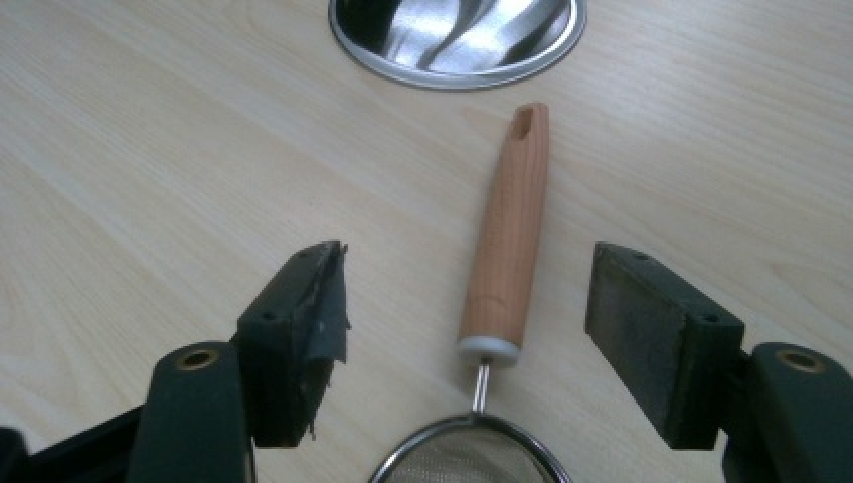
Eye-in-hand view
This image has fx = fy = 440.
The width across the handle at (505,260) works out to 2.1 centimetres.
The image puts the handle at (505,260) at a depth of 15.3 centimetres.
The small strainer at (471,447) lies at roughly 13.9 centimetres from the camera.
